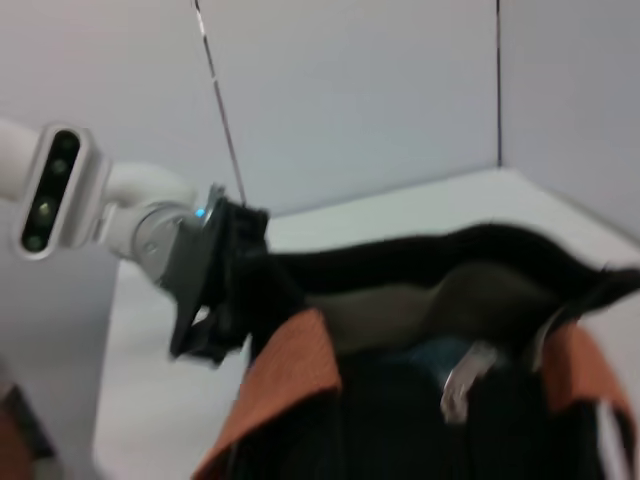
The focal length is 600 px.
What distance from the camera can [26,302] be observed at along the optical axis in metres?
0.864

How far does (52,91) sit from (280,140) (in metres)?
0.293

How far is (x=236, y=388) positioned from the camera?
0.567 metres

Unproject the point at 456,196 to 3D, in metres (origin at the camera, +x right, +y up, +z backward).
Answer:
(0.186, 0.064, -0.871)

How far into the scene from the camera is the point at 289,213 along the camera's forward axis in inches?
35.47

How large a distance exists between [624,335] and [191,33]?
1.962 feet

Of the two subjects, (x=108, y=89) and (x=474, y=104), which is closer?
(x=108, y=89)

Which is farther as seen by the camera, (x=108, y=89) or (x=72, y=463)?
(x=72, y=463)

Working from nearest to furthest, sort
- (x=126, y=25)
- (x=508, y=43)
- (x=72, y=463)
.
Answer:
1. (x=126, y=25)
2. (x=508, y=43)
3. (x=72, y=463)

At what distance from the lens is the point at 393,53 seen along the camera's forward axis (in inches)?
33.01

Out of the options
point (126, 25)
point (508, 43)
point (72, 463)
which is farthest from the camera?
point (72, 463)

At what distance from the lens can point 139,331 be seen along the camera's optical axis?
26.64 inches

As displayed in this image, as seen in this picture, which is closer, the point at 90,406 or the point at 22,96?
the point at 22,96

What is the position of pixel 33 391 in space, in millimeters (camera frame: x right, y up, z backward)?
(-446, -229, -931)

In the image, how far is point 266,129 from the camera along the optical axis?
2.754 ft

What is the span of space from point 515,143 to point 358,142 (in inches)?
9.15

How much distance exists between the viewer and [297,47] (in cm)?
80.3

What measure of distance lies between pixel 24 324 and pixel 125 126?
1.082ft

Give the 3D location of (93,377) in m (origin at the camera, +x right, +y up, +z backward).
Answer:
(-0.358, -0.209, -0.937)

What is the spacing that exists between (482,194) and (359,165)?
0.598 feet

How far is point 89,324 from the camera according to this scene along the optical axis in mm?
900

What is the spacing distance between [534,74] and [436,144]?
0.169m

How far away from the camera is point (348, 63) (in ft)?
2.720
